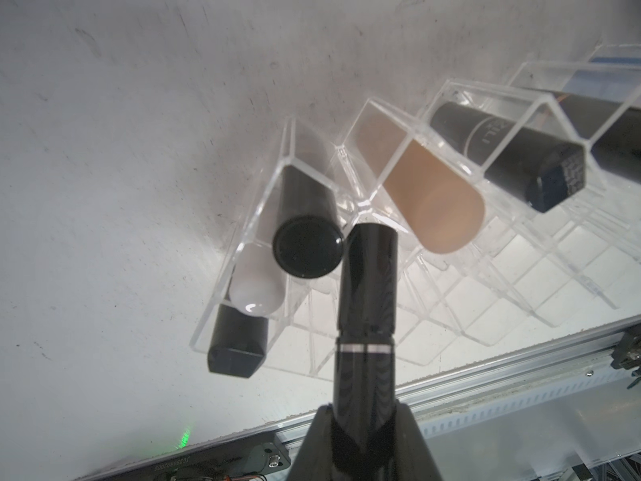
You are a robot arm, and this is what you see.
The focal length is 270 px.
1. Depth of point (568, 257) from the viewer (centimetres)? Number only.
19.8
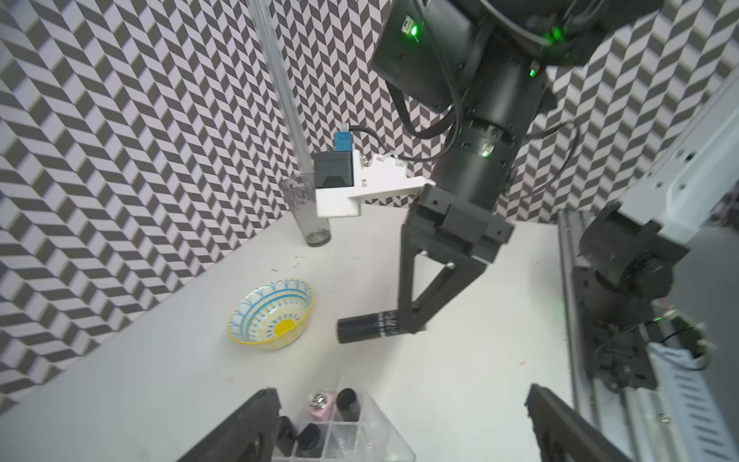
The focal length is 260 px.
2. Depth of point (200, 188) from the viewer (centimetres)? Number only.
55.7
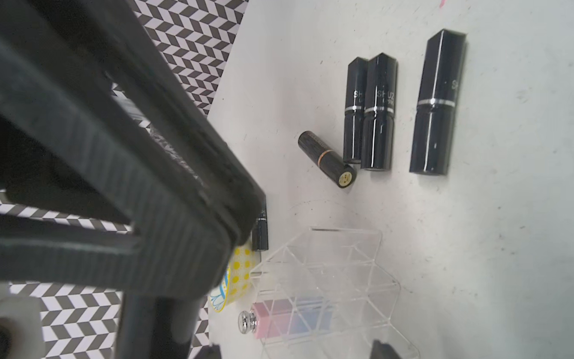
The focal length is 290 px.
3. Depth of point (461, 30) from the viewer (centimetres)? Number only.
16.5
